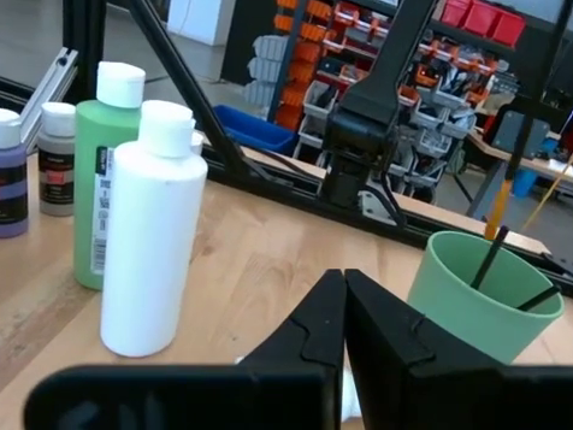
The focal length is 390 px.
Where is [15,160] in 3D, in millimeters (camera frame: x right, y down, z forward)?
(-205, -41, 303)

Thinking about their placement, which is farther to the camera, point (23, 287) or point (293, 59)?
point (293, 59)

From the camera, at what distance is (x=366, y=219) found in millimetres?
510

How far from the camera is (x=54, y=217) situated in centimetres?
36.6

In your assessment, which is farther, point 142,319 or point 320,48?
point 320,48

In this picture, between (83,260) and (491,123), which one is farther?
(491,123)

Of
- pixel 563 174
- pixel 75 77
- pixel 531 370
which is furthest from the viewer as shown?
pixel 563 174

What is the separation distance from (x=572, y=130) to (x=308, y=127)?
122.95 inches

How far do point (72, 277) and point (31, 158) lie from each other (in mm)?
214

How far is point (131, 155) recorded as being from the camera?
0.204m

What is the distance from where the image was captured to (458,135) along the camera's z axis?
188.0 centimetres

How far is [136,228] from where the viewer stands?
21.4 cm

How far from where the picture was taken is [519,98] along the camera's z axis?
1.781 m

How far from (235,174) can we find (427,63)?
1663 millimetres

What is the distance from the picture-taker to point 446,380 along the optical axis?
4.5cm

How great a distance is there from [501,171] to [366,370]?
7.934 ft

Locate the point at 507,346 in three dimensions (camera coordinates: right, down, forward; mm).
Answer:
(129, 76, 220)

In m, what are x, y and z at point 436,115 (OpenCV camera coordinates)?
(0.745, -0.495, 1.905)

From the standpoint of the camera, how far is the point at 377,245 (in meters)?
0.491

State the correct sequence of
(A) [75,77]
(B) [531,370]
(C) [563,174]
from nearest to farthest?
1. (B) [531,370]
2. (A) [75,77]
3. (C) [563,174]

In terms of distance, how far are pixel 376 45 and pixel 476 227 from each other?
1.599 meters

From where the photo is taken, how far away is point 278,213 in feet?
1.618

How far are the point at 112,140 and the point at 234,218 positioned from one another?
0.717 ft
